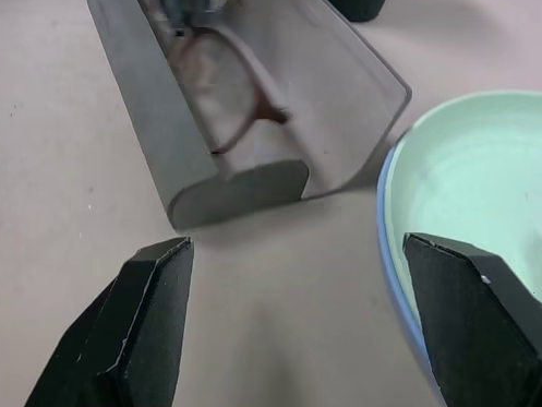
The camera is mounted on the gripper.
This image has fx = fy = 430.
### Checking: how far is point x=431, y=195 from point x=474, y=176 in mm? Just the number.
29

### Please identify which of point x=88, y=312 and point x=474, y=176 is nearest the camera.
point x=88, y=312

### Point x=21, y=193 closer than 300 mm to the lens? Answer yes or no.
yes

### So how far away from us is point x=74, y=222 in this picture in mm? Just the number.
155

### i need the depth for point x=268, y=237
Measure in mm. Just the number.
166

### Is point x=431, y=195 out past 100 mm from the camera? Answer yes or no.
yes

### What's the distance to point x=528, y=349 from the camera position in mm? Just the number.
63

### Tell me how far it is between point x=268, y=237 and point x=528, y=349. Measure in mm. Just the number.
111

